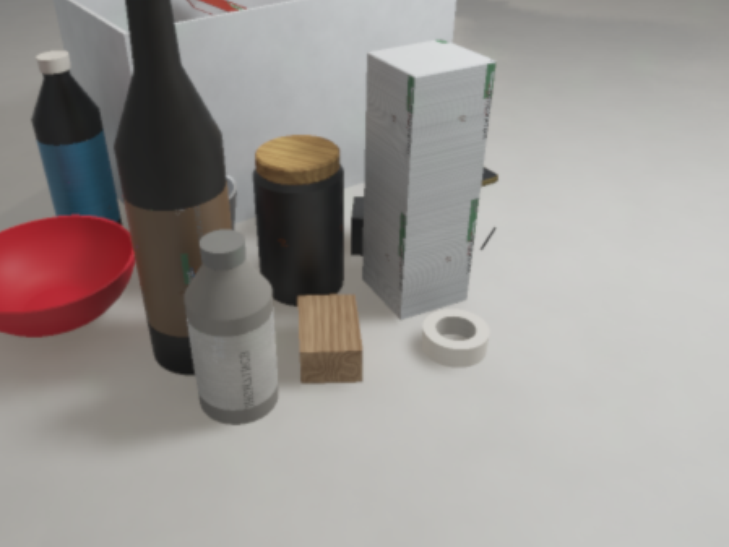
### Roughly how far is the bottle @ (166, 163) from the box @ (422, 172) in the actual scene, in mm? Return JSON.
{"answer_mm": 198}

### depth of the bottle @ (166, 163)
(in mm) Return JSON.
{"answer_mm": 434}

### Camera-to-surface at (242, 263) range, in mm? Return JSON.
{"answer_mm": 449}

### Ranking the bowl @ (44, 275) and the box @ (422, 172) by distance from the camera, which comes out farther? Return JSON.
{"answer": "bowl"}

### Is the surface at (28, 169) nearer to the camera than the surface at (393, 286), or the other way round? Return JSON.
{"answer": "surface at (393, 286)"}

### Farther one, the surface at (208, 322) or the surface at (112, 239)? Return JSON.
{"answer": "surface at (112, 239)"}

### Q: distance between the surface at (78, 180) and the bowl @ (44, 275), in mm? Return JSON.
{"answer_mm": 100}

